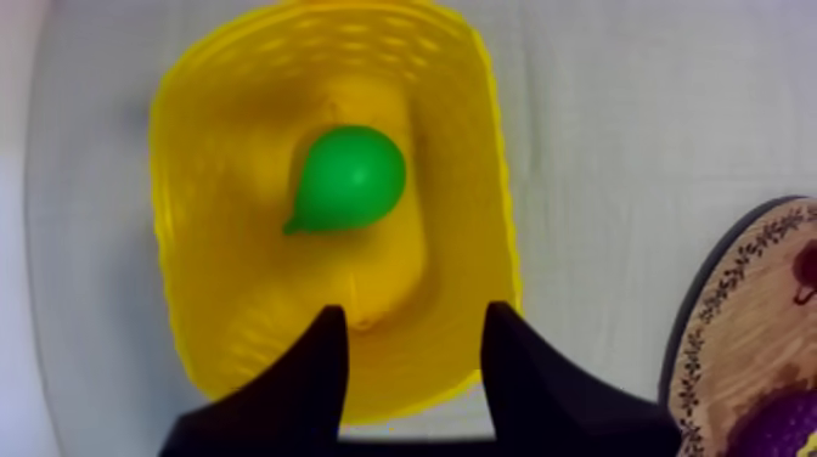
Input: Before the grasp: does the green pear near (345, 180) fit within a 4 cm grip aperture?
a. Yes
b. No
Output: b
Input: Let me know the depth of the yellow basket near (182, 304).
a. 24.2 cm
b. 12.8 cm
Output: a
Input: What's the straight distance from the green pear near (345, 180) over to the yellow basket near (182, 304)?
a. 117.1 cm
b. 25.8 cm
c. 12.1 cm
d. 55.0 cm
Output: c
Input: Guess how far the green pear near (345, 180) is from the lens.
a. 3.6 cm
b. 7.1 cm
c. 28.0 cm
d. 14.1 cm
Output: c
